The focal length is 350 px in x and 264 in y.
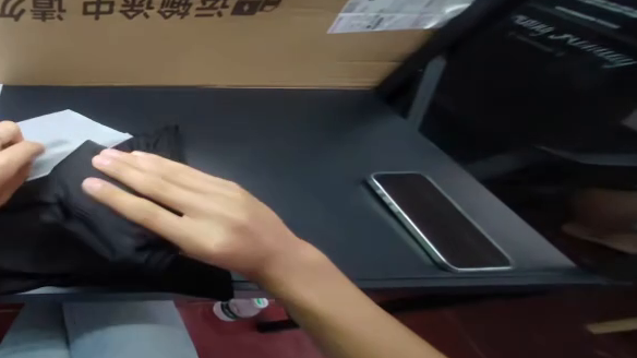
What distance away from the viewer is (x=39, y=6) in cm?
29.7

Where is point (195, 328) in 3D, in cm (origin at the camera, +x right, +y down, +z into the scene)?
(-31.4, 61.6, 115.4)

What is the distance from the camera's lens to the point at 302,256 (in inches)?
12.02

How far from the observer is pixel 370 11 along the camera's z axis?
594 mm

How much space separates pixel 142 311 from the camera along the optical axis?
401 millimetres

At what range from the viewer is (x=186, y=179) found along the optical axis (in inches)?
9.65

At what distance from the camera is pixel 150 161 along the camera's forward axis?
249mm

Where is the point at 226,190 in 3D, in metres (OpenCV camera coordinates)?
(-0.048, 0.012, 0.256)

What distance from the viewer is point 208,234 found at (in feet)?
0.740

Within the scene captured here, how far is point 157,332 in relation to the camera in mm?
393

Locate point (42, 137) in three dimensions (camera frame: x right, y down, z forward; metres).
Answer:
(-0.235, -0.050, 0.284)

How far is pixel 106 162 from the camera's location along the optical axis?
0.754 feet
